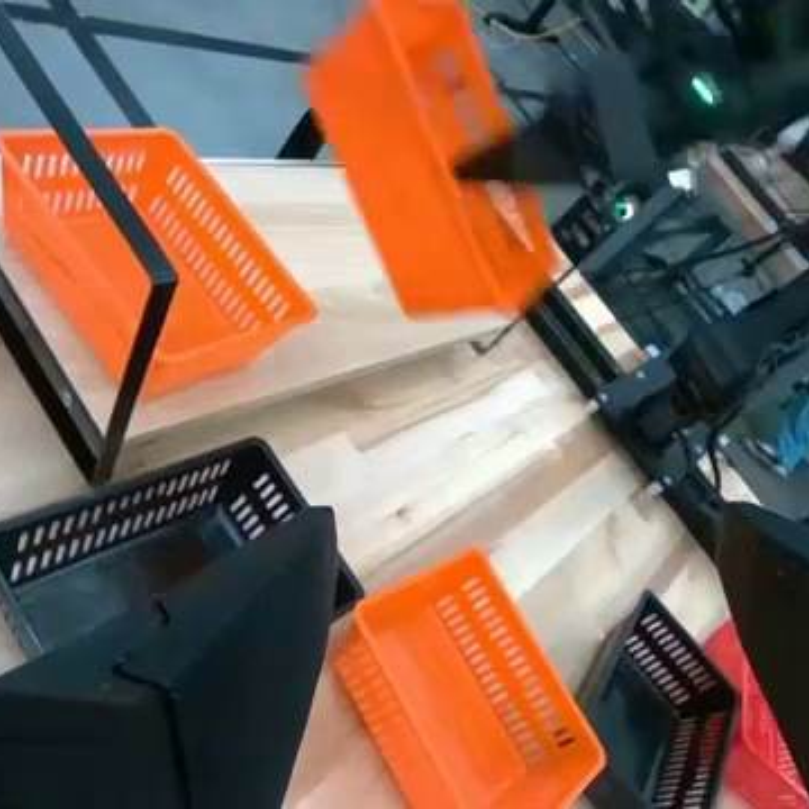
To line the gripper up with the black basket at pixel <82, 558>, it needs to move 20.3 cm left.
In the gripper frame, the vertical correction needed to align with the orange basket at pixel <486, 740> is 29.9 cm down.
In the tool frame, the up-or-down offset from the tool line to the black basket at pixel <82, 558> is 13.9 cm down.
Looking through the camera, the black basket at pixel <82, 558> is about 36.6 cm away.
